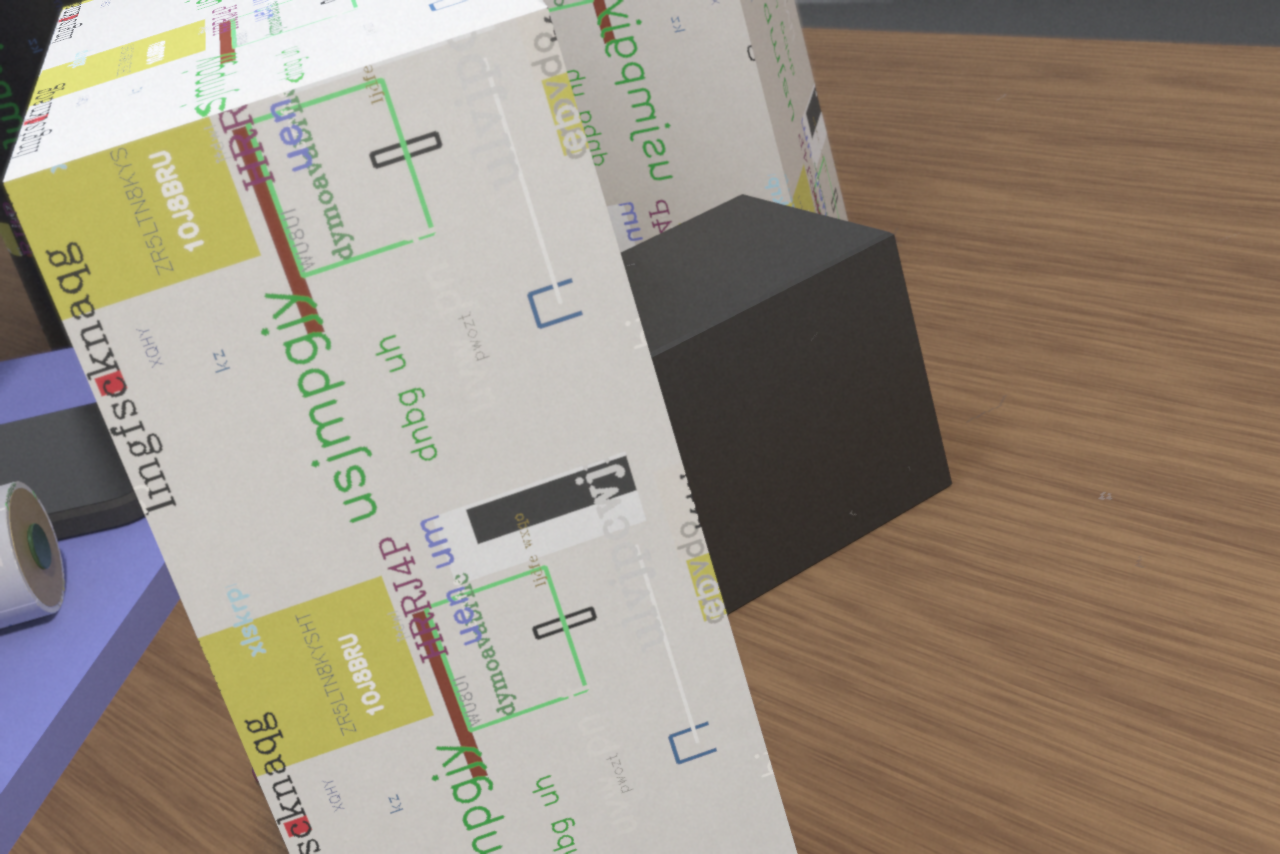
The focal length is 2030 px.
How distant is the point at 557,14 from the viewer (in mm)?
511

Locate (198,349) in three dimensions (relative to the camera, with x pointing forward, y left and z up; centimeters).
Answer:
(20.9, 4.5, 0.8)

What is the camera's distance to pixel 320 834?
0.764 feet

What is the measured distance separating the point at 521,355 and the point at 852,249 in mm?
216

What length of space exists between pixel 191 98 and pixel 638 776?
0.305 ft

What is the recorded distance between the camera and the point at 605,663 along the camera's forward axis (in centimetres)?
23.2

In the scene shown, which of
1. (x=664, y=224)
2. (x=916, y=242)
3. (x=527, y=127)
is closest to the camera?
(x=527, y=127)

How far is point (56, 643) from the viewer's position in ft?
1.566

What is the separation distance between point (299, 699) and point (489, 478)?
0.109 ft

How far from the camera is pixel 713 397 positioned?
1.350 ft

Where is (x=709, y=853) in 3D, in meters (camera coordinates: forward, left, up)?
(0.244, -0.008, -0.051)

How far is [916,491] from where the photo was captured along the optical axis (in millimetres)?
446

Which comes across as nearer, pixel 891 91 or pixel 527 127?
pixel 527 127

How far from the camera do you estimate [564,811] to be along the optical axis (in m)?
0.238

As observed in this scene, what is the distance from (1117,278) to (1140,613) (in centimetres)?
15.9

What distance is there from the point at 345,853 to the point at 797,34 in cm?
37.7

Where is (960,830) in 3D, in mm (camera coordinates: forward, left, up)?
(344, -54, -68)

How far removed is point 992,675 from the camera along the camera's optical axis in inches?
15.05

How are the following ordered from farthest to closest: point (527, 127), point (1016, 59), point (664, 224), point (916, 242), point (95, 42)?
point (1016, 59), point (916, 242), point (664, 224), point (95, 42), point (527, 127)

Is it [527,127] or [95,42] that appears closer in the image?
[527,127]

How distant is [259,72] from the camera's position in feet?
0.681

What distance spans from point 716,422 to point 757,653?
0.048 m
